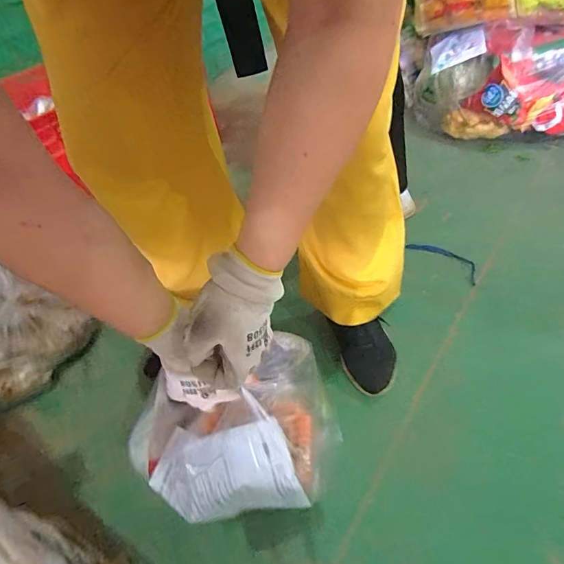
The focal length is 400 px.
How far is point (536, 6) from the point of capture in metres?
0.830

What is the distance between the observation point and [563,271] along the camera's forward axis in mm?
758

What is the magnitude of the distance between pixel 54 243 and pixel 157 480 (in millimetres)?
325

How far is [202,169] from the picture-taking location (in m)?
0.552

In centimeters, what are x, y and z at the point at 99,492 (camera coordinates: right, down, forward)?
(-28.5, 33.7, 69.1)

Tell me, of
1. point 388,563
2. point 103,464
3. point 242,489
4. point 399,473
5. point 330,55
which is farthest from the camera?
point 103,464

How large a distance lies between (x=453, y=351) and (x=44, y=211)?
643mm

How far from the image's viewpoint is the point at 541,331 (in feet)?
2.244

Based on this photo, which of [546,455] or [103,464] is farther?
[103,464]

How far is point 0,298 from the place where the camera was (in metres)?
0.853

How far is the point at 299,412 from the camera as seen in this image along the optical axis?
52.3 centimetres

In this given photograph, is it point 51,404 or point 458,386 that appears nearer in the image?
point 458,386

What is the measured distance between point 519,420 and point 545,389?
0.248ft

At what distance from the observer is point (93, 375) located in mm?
826

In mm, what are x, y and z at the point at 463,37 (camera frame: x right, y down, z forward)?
(466, -623, 947)

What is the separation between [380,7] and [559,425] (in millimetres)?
644

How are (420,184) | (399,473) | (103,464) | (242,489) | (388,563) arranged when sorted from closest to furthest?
1. (242,489)
2. (388,563)
3. (399,473)
4. (103,464)
5. (420,184)

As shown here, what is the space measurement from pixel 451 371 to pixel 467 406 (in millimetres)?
64

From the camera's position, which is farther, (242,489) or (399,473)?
(399,473)

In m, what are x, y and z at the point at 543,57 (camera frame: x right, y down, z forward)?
(0.654, -0.559, 0.901)

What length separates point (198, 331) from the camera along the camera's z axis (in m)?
0.329

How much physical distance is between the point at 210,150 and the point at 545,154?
964 millimetres

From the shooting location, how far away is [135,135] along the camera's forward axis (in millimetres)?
470
